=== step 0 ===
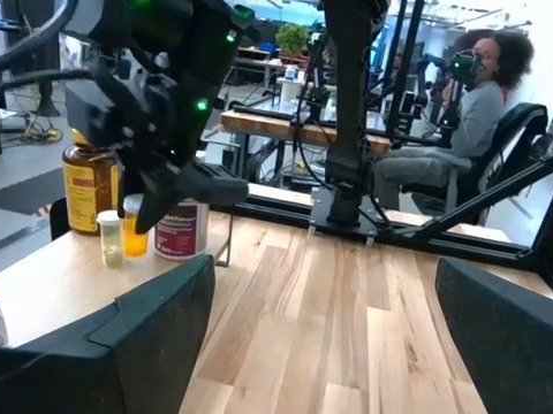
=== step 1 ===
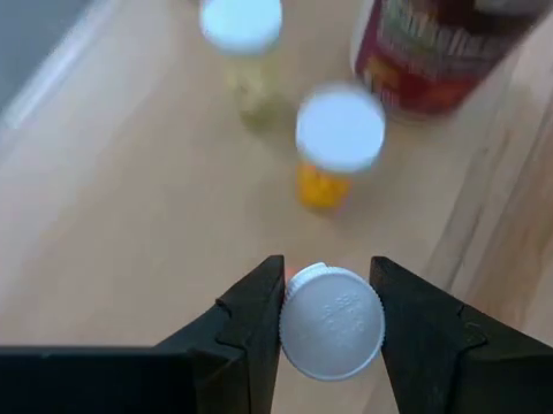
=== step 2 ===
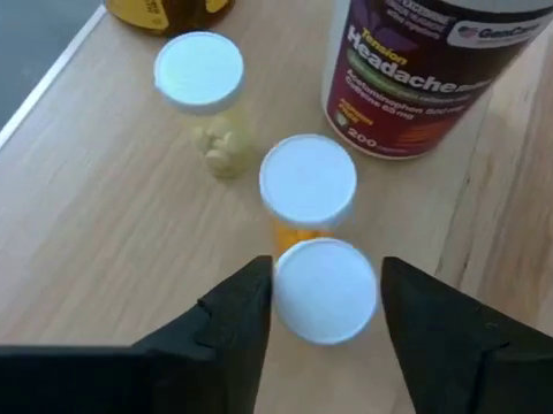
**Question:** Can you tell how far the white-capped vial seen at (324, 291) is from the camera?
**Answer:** Approx. 8.7 cm.

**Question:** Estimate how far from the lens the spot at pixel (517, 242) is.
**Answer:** Approx. 18.7 cm.

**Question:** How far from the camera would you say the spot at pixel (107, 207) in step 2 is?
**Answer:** Approx. 17.5 cm.

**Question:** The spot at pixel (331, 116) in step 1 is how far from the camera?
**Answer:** Approx. 10.1 cm.

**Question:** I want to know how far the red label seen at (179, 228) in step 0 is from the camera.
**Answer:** Approx. 44.2 cm.

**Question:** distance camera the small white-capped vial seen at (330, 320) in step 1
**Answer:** Approx. 8.0 cm.

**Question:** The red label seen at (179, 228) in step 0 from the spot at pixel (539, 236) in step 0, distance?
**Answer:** Approx. 59.6 cm.

